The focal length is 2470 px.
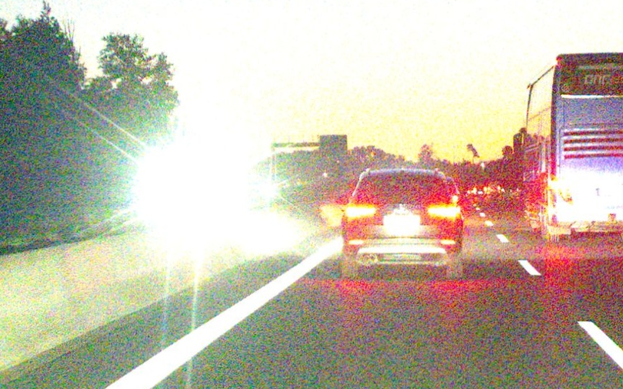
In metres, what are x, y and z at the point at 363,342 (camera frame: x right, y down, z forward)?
(0.46, 1.30, 21.87)

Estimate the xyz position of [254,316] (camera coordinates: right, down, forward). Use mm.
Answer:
(-581, 1243, 25397)

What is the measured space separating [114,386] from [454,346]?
4653mm

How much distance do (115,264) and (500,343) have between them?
5.08 m

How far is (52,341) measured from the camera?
2021 cm

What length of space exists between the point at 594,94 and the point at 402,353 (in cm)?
3112

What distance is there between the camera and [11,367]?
18.1m

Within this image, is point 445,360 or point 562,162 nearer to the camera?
point 445,360

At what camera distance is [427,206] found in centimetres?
3350

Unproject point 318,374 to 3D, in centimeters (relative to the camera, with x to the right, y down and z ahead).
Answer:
(5, 133, 1829)

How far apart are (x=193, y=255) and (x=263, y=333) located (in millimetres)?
9604

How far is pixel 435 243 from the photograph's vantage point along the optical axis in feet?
110

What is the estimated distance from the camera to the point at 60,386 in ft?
56.3

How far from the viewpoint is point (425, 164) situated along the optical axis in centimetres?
3464

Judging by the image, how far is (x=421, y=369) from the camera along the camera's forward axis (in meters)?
18.9

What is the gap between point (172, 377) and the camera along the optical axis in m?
18.0

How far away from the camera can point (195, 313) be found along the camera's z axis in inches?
1005

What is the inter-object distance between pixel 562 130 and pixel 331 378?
127ft

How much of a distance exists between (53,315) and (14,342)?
220cm
